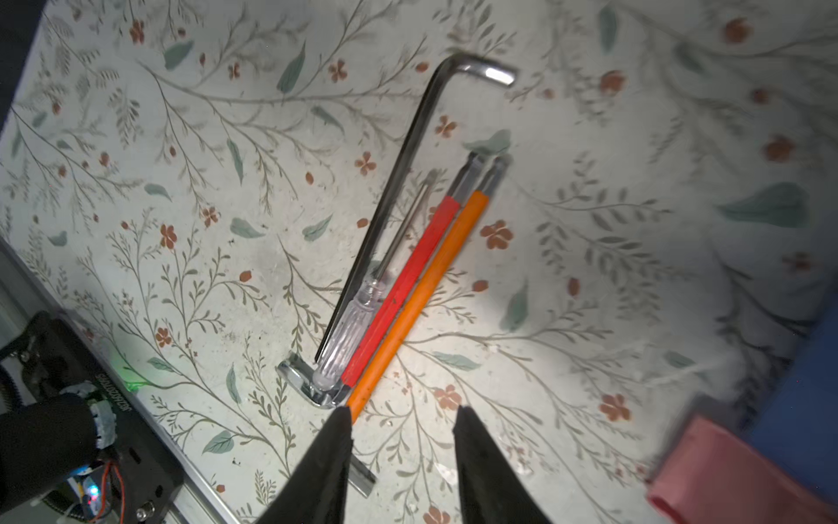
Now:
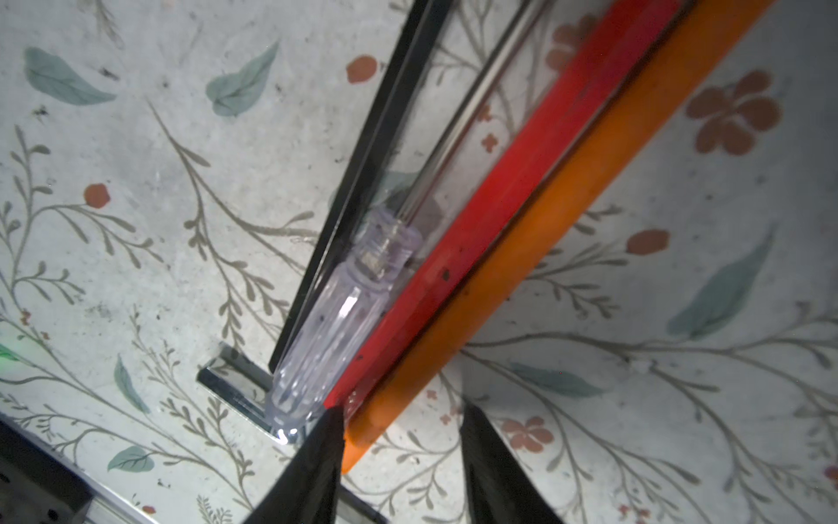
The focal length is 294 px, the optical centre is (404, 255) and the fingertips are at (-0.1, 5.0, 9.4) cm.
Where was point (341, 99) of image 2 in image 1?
[354, 233]
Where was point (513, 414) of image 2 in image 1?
[439, 384]
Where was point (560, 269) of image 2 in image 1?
[447, 300]
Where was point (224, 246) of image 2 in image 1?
[299, 297]
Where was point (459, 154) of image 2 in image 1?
[399, 252]
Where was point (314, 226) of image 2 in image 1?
[341, 285]
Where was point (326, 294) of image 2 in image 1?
[344, 315]
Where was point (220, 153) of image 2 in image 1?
[304, 255]
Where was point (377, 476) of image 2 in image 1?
[368, 438]
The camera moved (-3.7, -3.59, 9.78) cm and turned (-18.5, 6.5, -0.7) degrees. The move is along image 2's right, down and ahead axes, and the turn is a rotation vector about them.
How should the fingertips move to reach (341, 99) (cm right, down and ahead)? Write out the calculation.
In image 1: (354, 233)
Lens distortion: small, but non-square pixels can throw off triangulation
Estimated depth ≈ 7.7 cm
Right of the camera ≈ -1.6 cm
Down from the camera ≈ -3.8 cm
Offset = (right, down, depth) - fingertips = (-1.6, -3.8, 7.7) - (-0.1, 5.0, 9.4) = (-1.5, -8.8, -1.7) cm
Is that point where the fingertips would close? no
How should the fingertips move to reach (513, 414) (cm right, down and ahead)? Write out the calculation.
In image 1: (439, 384)
Lens distortion: small
Without the rotation = (439, 384) rotated by (18.5, -6.5, 0.7) degrees = (403, 281)
Parallax in y = 281 - 414 = -133 px
Pixels from centre = 281 - 255 = 26 px
Depth = (focal length * move down - pixels from centre * move ahead) / parallax = (294 * (-3.59) - 26 * 9.78) / (-133) = (-1055.46 - 254.28) / (-133) = -1309.74 / (-133) = 9.8 cm
Right of the camera ≈ 3.7 cm
Down from the camera ≈ 5.0 cm
Offset = (right, down, depth) - fingertips = (3.7, 5.0, 9.8) - (-0.1, 5.0, 9.4) = (3.8, 0.0, 0.4) cm
Is that point where the fingertips would close? maybe
